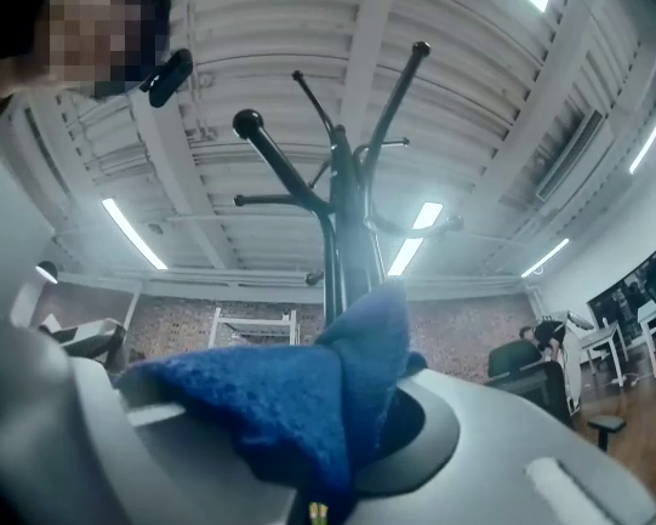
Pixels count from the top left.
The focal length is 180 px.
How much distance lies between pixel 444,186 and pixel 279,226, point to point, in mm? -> ~2120 mm
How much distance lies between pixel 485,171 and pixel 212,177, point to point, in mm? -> ~3085 mm
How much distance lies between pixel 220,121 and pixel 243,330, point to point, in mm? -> ~2513 mm
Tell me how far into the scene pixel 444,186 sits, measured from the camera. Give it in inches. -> ~70.5 in
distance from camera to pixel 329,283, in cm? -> ~16.8 cm
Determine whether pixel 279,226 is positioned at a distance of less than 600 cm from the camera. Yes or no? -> yes
